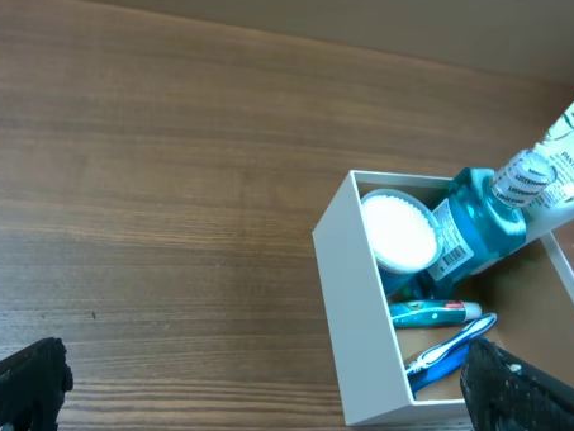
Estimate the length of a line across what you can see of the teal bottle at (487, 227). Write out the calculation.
Physical size ≈ 7.1 cm
Edges: (439, 204), (521, 244)
Apparent size = √((521 − 439)² + (244 − 204)²) = 91 px
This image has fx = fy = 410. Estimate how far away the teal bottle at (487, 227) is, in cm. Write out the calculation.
Distance = focal length × physical size ÷ apparent size = 410 × 7.1 ÷ 91 = 32.0 cm
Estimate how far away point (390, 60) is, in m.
0.647
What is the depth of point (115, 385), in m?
0.308
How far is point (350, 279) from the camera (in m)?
0.332
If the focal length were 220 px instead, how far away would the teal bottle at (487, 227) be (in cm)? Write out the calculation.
Distance = focal length × physical size ÷ apparent size = 220 × 7.1 ÷ 91 = 17.2 cm
